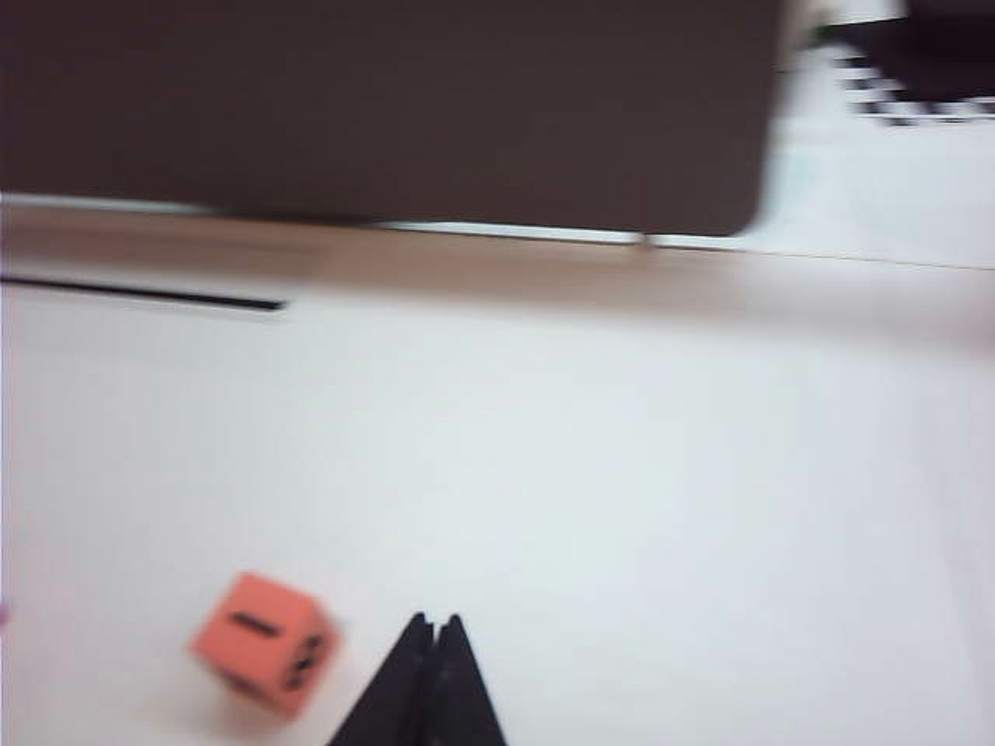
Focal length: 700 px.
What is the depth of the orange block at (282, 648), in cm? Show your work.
Physical size ≈ 7.2 cm
Edge pixels: (215, 608), (322, 672)
Apparent size = √((322 - 215)² + (672 - 608)²) = 125 px
Depth = focal length × physical size / apparent size = 700 × 7.2 / 125 = 40.3 cm
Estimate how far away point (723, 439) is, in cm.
50.5
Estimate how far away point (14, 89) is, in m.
0.678
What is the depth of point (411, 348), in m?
0.601
